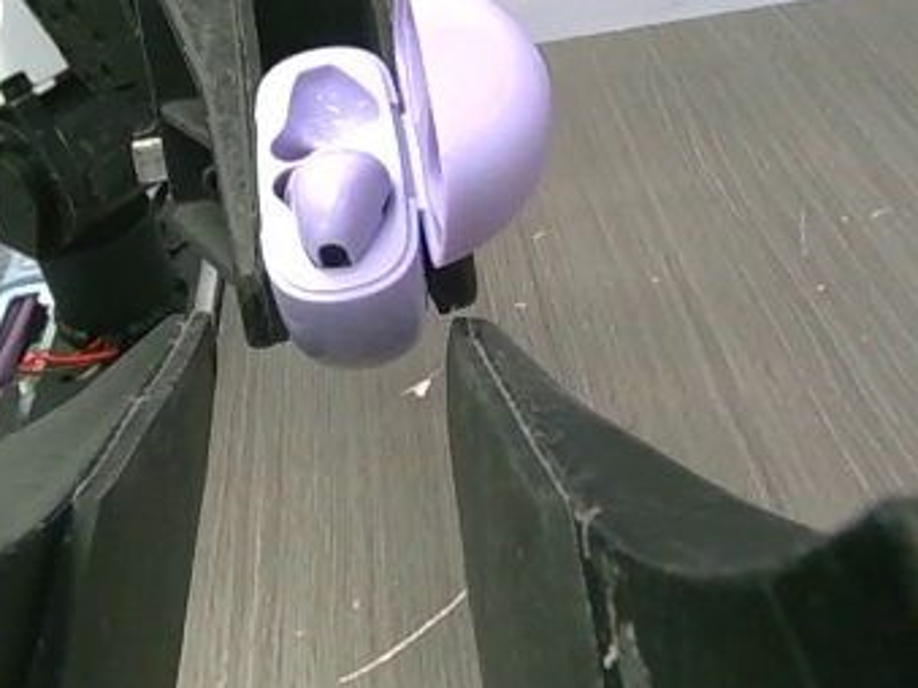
the tiny lilac earbud @ (342, 188) - width (cm) = 1.2
the lilac charging case @ (396, 169)_width (cm) = 4.6
real distance the lilac charging case @ (396, 169) to the tiny lilac earbud @ (342, 188) (cm) = 1.1
depth reading for the tiny lilac earbud @ (342, 188) (cm) = 13.3
